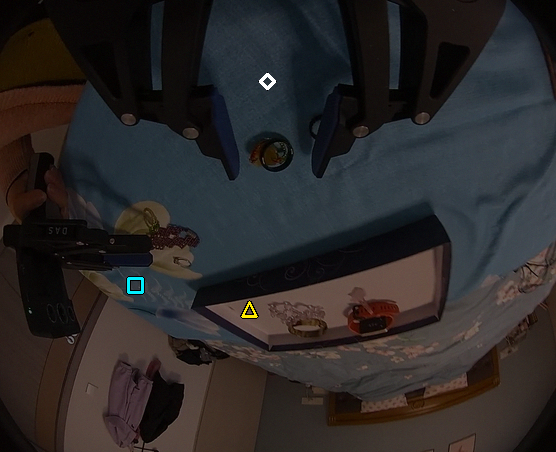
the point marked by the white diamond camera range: 104 millimeters
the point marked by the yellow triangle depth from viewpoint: 293 millimeters
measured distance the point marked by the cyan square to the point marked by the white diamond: 375 millimeters
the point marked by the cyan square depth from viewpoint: 313 millimeters
